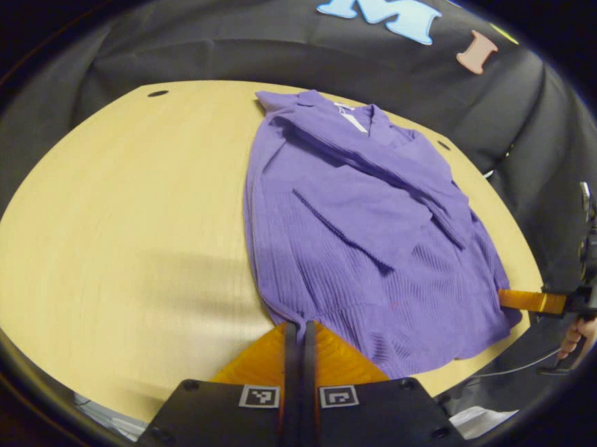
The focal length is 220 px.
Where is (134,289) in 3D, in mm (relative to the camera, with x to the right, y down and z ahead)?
(-145, 64, 146)

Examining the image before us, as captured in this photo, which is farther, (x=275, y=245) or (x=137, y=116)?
(x=137, y=116)

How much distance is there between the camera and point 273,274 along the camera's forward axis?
0.178 m

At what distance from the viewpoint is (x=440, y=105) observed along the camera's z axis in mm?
617

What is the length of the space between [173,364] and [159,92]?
720 millimetres

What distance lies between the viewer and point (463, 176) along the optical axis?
49.8cm

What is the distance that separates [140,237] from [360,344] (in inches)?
9.08

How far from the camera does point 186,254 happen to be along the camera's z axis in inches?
7.19

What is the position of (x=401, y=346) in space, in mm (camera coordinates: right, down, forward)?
(95, 127, 155)

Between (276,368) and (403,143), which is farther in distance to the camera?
(403,143)

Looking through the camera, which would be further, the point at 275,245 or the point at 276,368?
the point at 275,245

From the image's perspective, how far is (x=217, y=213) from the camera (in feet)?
0.721

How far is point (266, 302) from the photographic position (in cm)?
16.3

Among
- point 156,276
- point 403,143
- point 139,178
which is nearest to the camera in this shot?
point 156,276

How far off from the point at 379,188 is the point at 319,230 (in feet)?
0.401

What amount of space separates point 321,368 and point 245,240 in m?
0.148

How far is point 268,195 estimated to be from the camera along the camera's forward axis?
0.238 metres

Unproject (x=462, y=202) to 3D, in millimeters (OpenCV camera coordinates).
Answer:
(285, -46, 305)

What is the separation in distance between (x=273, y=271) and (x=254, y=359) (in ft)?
0.299

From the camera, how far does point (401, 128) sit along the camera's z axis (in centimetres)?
51.0

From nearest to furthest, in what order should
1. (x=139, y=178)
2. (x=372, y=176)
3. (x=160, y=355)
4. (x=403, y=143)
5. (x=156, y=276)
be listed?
1. (x=160, y=355)
2. (x=156, y=276)
3. (x=139, y=178)
4. (x=372, y=176)
5. (x=403, y=143)

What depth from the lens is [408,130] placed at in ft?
1.668

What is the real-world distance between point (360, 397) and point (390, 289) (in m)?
0.160
